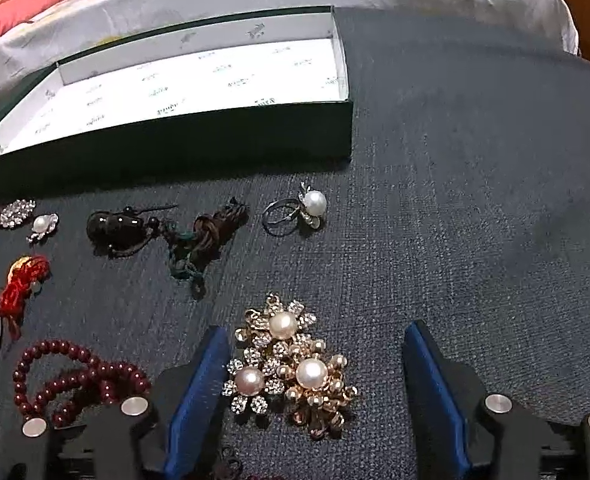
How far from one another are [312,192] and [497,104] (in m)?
0.174

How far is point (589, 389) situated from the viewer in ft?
0.312

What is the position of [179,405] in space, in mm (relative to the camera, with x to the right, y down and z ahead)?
(-27, 38, 76)

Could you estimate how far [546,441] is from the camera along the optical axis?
0.058 metres

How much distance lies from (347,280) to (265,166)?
0.084 metres

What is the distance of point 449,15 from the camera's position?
469 mm

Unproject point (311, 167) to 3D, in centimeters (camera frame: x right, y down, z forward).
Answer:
(0.9, -3.8, 19.1)

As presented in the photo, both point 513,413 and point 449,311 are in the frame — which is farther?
point 449,311

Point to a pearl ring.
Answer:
(300,208)

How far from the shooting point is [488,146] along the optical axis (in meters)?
0.192

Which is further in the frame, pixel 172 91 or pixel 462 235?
pixel 172 91

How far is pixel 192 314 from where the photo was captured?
5.48 inches

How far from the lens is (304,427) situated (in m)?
0.106

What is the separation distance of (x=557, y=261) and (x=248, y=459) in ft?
0.492

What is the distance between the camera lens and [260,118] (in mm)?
174

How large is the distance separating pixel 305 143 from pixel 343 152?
21 millimetres

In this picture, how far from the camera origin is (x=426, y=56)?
288 millimetres

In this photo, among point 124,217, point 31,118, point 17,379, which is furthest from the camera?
point 31,118

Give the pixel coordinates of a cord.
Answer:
(115,226)
